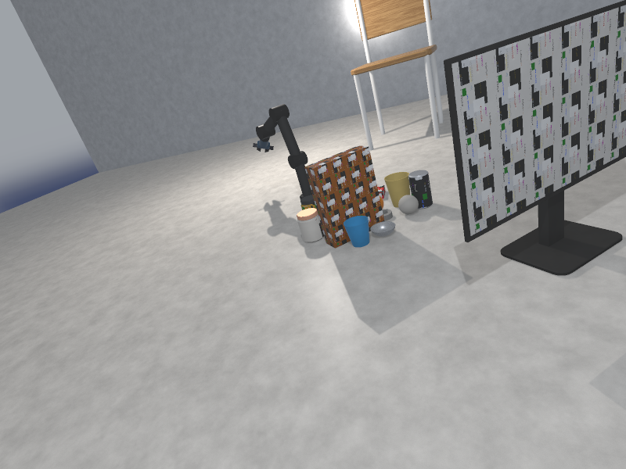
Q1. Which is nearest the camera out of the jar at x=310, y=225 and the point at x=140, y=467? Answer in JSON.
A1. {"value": "point at x=140, y=467"}

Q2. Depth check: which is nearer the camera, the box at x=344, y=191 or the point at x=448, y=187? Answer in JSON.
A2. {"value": "box at x=344, y=191"}

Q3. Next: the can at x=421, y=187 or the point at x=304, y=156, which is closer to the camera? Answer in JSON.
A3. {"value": "can at x=421, y=187"}

